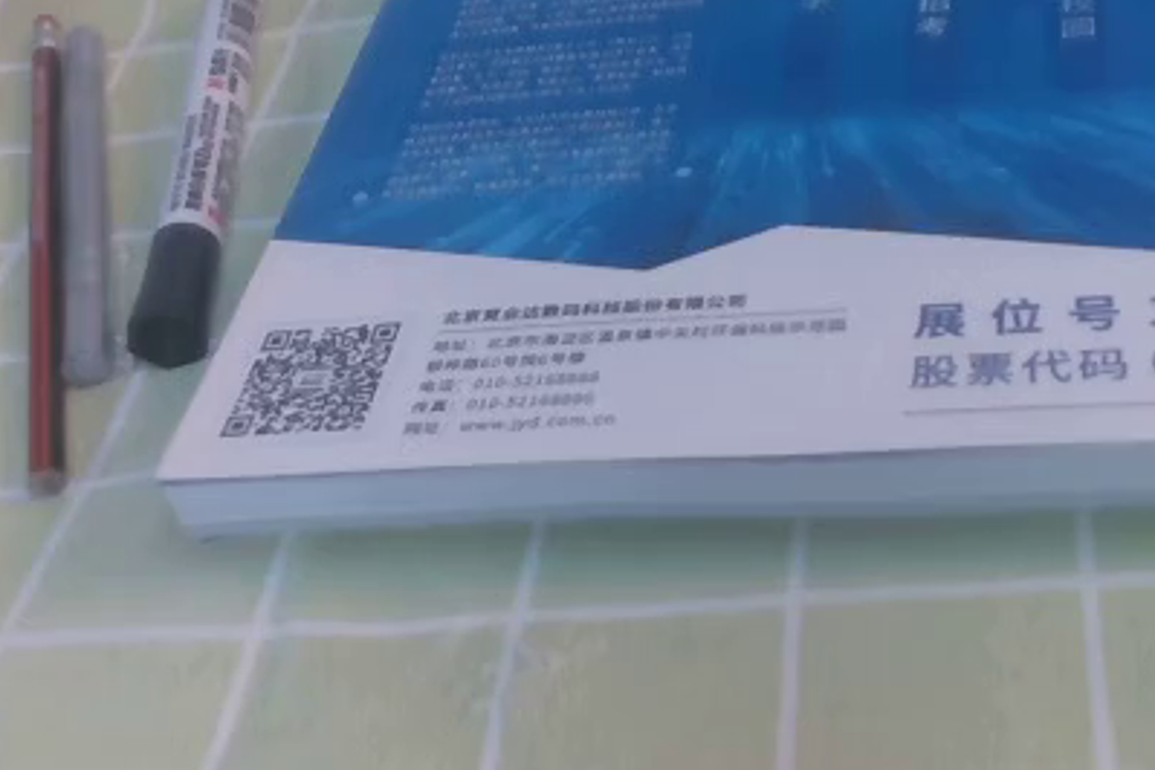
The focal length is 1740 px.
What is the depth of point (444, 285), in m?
0.317
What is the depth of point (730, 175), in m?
0.321
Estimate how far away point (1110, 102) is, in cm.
31.3
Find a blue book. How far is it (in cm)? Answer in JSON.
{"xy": [869, 111], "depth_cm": 32.6}
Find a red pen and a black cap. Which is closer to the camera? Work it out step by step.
Red pen: pixel (44, 44), depth ≈ 45.4 cm
Black cap: pixel (166, 334), depth ≈ 35.9 cm
Compare the depths: 35.9 < 45.4
Answer: black cap
